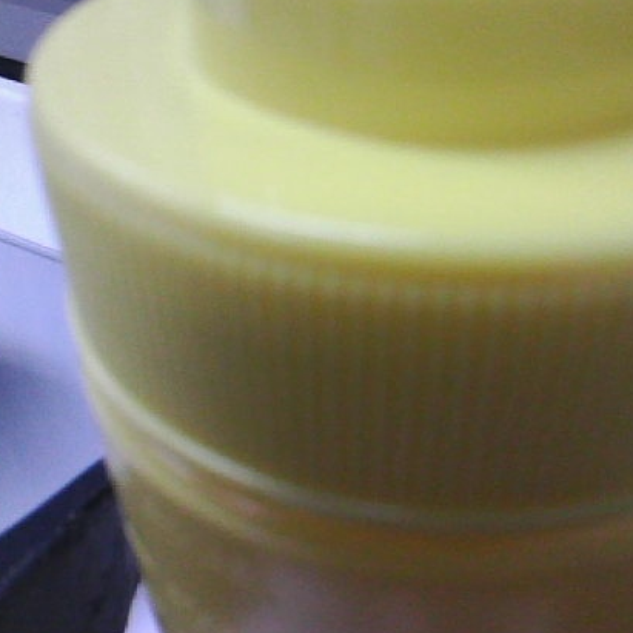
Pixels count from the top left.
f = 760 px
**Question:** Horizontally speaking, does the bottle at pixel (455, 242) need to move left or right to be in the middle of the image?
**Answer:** left

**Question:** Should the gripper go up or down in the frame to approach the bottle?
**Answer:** up

